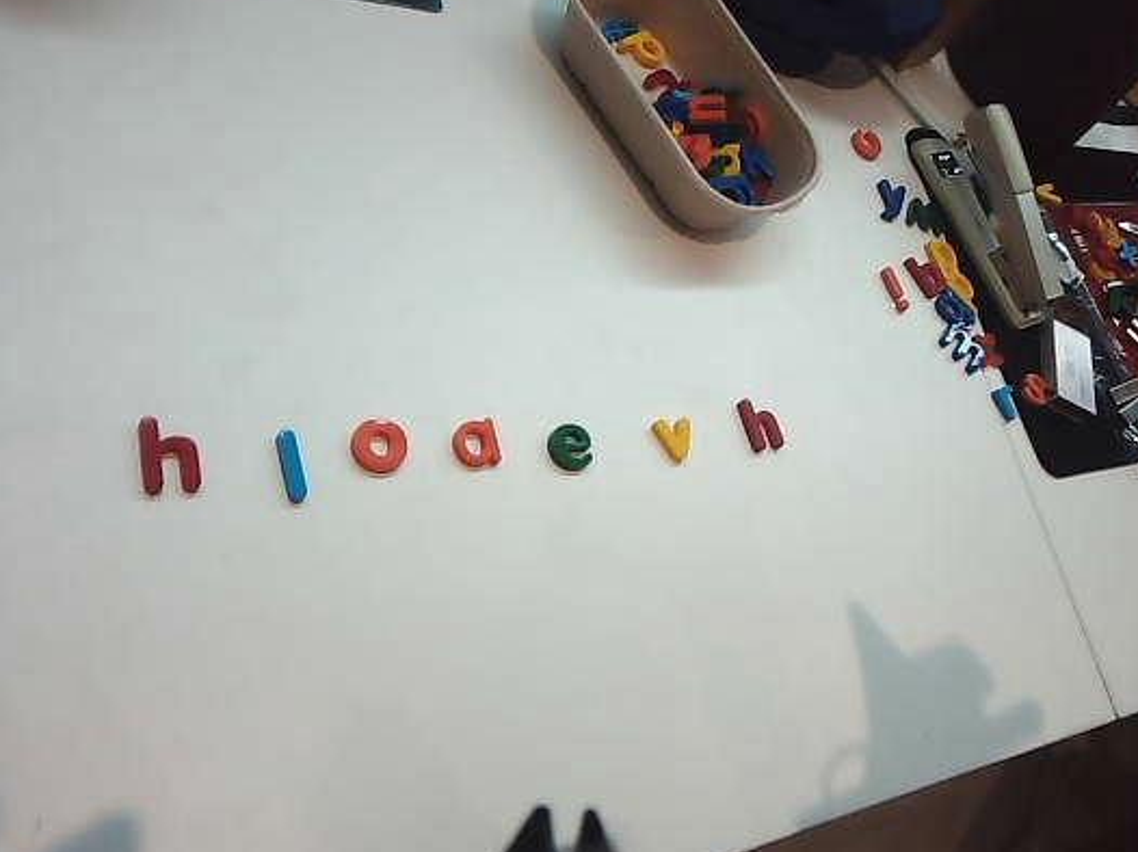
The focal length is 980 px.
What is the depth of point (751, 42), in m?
0.67
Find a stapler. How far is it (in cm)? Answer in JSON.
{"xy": [978, 180], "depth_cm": 73.6}
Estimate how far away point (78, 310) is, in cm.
40.6
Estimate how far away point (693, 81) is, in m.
0.64
